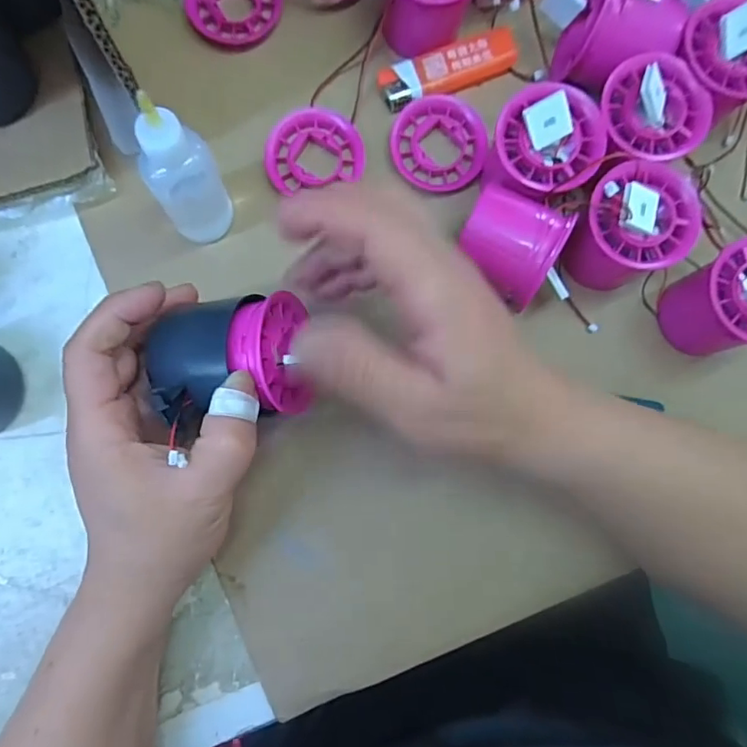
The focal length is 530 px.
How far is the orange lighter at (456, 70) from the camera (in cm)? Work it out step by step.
Endpoints: (381, 93), (516, 43)
Actual size ≈ 8.5 cm
Size in the image = √((516 - 381)² + (93 - 43)²) = 144 px
Depth = focal length × actual size / size in the image = 530 × 8.5 / 144 = 31.3 cm
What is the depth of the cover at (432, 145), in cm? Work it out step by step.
Endpoints: (388, 145), (489, 145)
Actual size ≈ 5.9 cm
Size in the image = 489 - 388 = 101 px
Depth = focal length × actual size / size in the image = 530 × 5.9 / 101 = 31.0 cm
